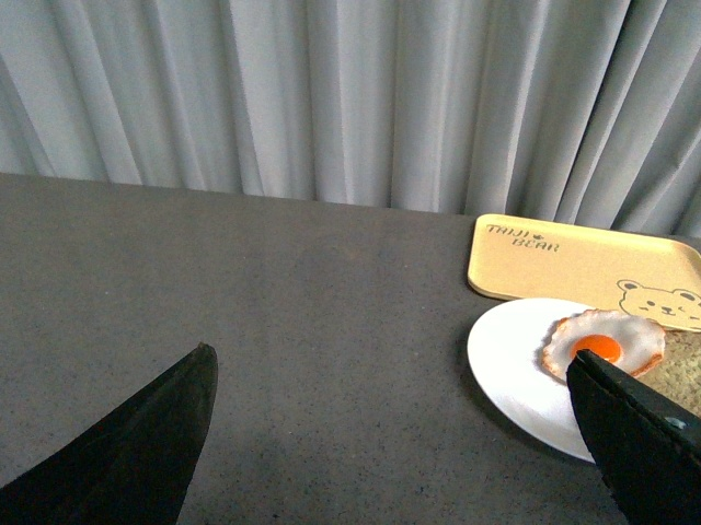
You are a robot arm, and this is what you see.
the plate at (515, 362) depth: 434 millimeters
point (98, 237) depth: 661 millimeters
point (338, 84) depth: 640 millimeters
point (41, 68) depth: 712 millimeters
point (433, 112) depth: 653 millimeters
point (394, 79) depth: 655 millimeters
